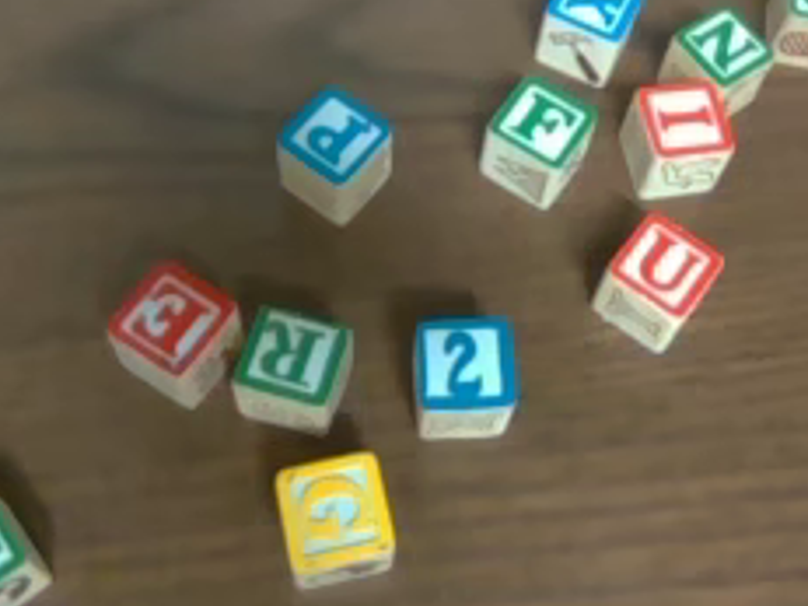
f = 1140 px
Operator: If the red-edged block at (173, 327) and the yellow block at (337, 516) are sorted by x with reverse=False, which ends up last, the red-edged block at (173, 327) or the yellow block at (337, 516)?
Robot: The yellow block
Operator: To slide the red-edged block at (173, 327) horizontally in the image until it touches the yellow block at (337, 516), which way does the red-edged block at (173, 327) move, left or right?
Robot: Right
